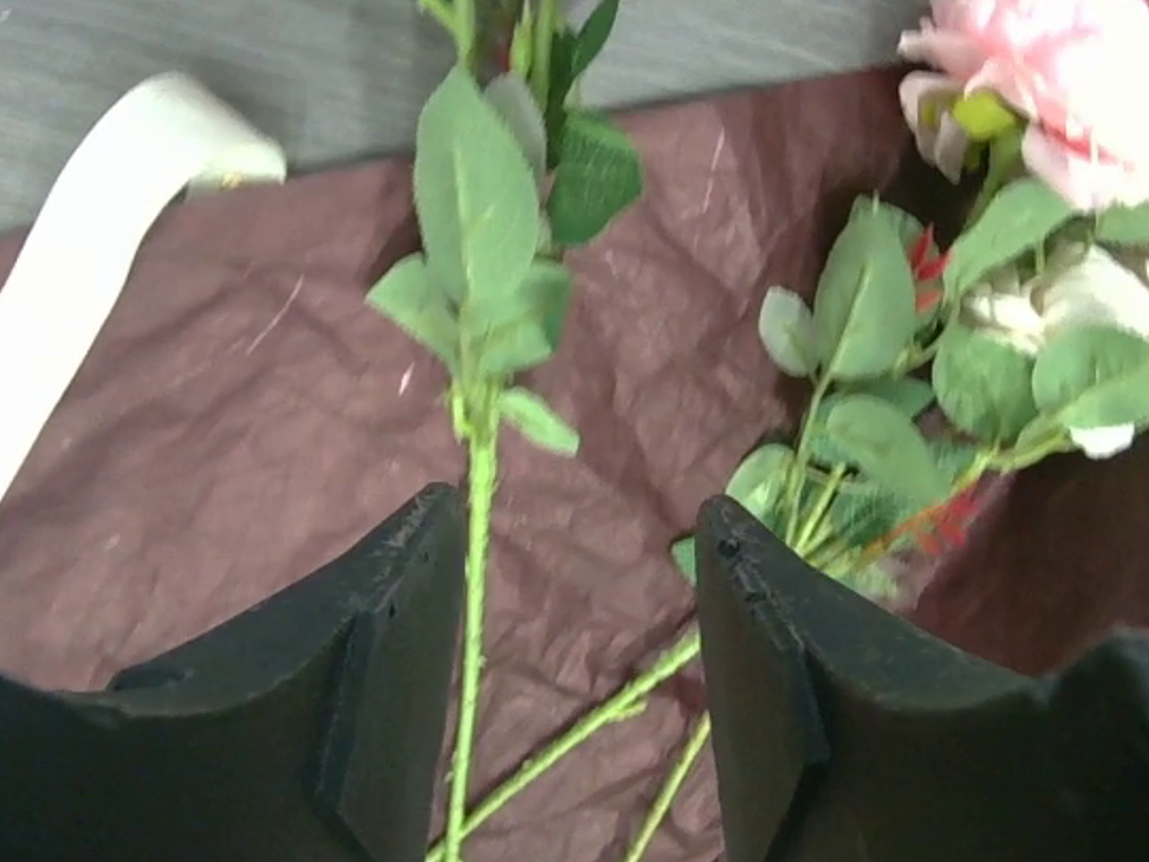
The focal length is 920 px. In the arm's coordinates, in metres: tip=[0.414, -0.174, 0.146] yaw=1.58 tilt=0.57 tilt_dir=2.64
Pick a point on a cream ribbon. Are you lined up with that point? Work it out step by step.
Cream ribbon: at (168, 143)
Going straight down, the gripper lands at: (470, 337)
Offset right in the image ≈ -0.065 m
Offset up in the image ≈ 0.048 m
Image right, in the arm's axes = (cos(yaw), sin(yaw)) = (cos(1.58), sin(1.58)) = (-0.009, 1.000)
Image up, in the arm's axes = (-sin(yaw), cos(yaw)) = (-1.000, -0.009)
Move = offset right * image right + offset up * image up = -0.065 * (-0.009, 1.000) + 0.048 * (-1.000, -0.009) = (-0.047, -0.065) m
New position = tip + move = (0.414, -0.174) + (-0.047, -0.065) = (0.367, -0.239) m
Length of the move = sqrt((-0.047)^2 + (-0.065)^2) = 0.080 m
Lined up (within 0.02 m)? 0.080 >= 0.02, so no
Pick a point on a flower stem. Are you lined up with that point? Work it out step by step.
Flower stem: at (481, 408)
Going straight down, the gripper lands at: (470, 337)
Offset right in the image ≈ 0.004 m
Offset up in the image ≈ -0.024 m
Image right, in the arm's axes = (cos(yaw), sin(yaw)) = (cos(1.58), sin(1.58)) = (-0.009, 1.000)
Image up, in the arm's axes = (-sin(yaw), cos(yaw)) = (-1.000, -0.009)
Move = offset right * image right + offset up * image up = 0.004 * (-0.009, 1.000) + (-0.024) * (-1.000, -0.009) = (0.024, 0.004) m
New position = tip + move = (0.414, -0.174) + (0.024, 0.004) = (0.438, -0.170) m
Length of the move = sqrt(0.024^2 + 0.004^2) = 0.024 m
Lined up (within 0.02 m)? 0.024 >= 0.02, so no
